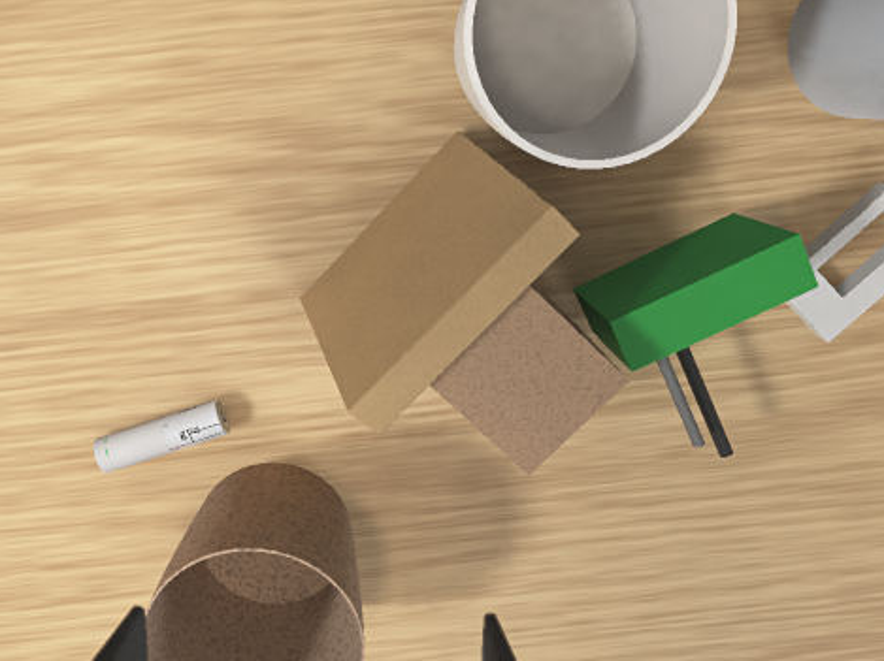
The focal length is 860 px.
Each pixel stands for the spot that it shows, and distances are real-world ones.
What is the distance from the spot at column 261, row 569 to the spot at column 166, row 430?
9.6 centimeters
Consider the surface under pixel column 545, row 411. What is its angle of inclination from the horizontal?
0 degrees
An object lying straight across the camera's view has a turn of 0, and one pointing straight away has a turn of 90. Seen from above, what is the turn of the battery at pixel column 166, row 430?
18 degrees
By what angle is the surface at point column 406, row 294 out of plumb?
20 degrees
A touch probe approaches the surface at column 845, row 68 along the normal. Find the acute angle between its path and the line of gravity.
90 degrees
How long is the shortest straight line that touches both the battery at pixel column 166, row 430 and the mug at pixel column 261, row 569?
2.3 centimeters
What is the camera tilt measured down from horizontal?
74 degrees
